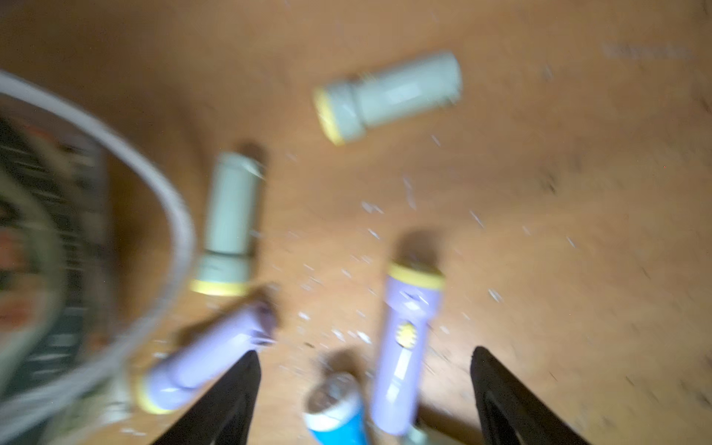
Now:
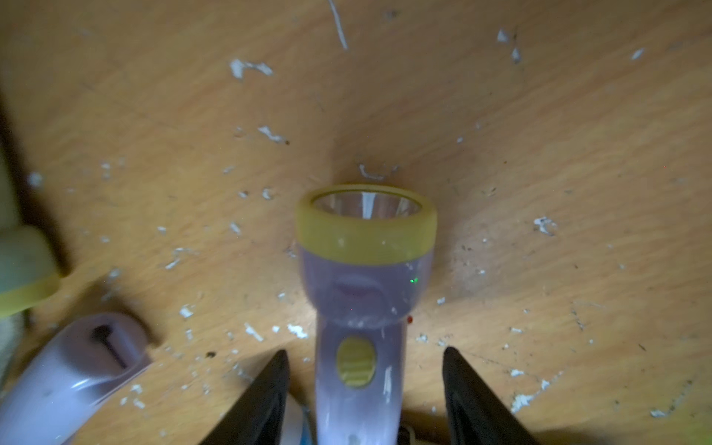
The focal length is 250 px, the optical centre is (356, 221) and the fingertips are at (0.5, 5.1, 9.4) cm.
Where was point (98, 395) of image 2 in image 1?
[254, 342]
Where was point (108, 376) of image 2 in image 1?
[263, 333]
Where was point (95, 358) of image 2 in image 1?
[260, 321]
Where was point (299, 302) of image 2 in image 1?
[367, 318]
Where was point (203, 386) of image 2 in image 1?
[296, 368]
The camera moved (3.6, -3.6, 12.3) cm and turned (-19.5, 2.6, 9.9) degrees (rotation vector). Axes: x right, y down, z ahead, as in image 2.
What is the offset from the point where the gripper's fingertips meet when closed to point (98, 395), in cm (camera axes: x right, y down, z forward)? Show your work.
Match in image 1: (254, 342)
Lens distortion: small
With the camera's turn undone = (254, 342) rotated by (19.5, -2.6, -9.9) degrees = (266, 265)
Disparity in x = 266 - 98 = 168 px
Pixels from centre = 266 - 356 = -90 px
Depth = (focal length * move right - pixels from centre * move ahead) / disparity = (250 * 3.6 - (-90) * 12.3) / 168 = (900 - (-1107)) / 168 = 2007 / 168 = 11.9 cm
Right of the camera ~ -12.3 cm
Down from the camera ~ 7.7 cm
Offset = (right, down, depth) - fingertips = (-12.3, 7.7, 11.9) - (0.5, 5.1, 9.4) = (-12.8, 2.6, 2.5) cm
If I closed now, would that point be between the fingertips? no
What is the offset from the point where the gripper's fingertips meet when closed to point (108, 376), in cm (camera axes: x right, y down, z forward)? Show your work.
Match in image 1: (263, 333)
Lens distortion: small
With the camera's turn undone = (263, 333) rotated by (19.5, -2.6, -9.9) degrees = (271, 256)
Disparity in x = 271 - 108 = 163 px
Pixels from centre = 271 - 356 = -85 px
Depth = (focal length * move right - pixels from centre * move ahead) / disparity = (250 * 3.6 - (-85) * 12.3) / 163 = (900 - (-1045.5)) / 163 = 1945.5 / 163 = 11.9 cm
Right of the camera ~ -11.8 cm
Down from the camera ~ 6.9 cm
Offset = (right, down, depth) - fingertips = (-11.8, 6.9, 11.9) - (0.5, 5.1, 9.4) = (-12.3, 1.8, 2.5) cm
If I closed now, would that point be between the fingertips? no
